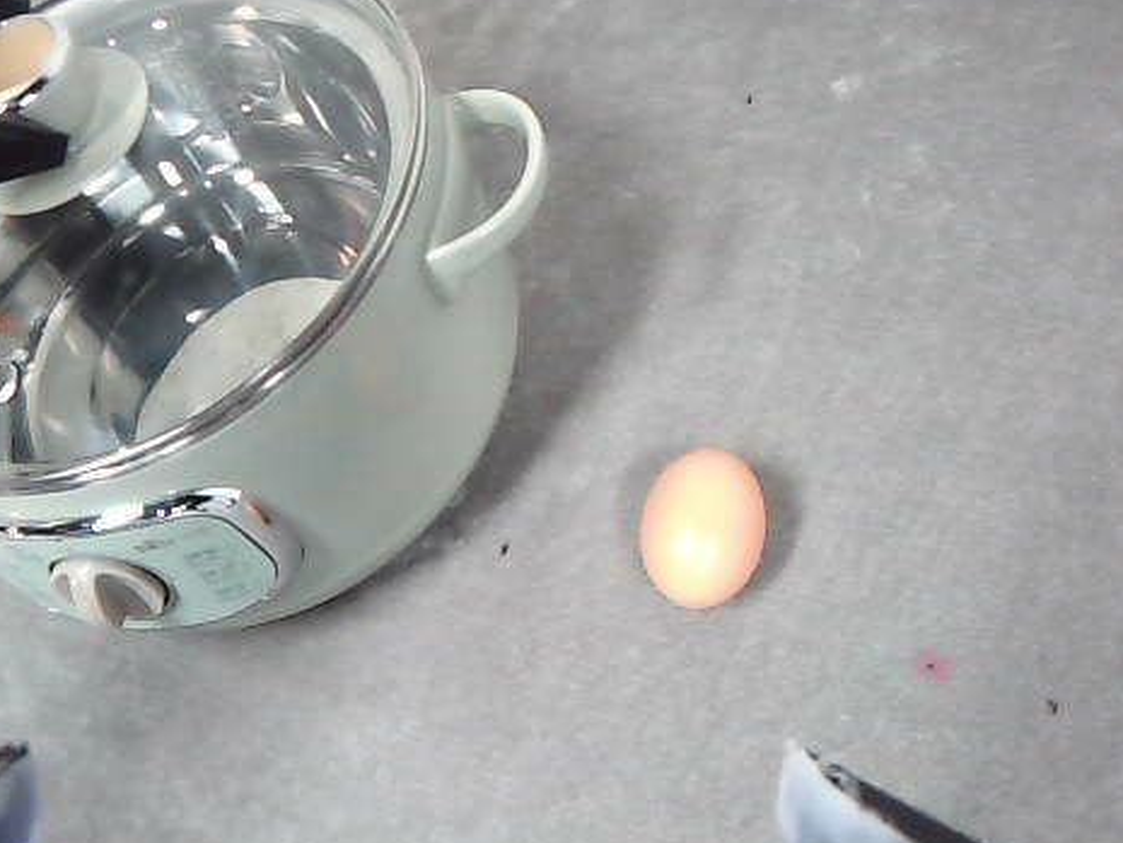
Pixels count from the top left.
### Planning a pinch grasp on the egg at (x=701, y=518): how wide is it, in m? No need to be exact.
0.04 meters

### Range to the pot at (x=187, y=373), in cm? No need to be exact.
50 centimeters

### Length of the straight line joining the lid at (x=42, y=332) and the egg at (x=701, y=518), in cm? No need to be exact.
28 centimeters

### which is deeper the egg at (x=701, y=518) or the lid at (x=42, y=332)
The lid

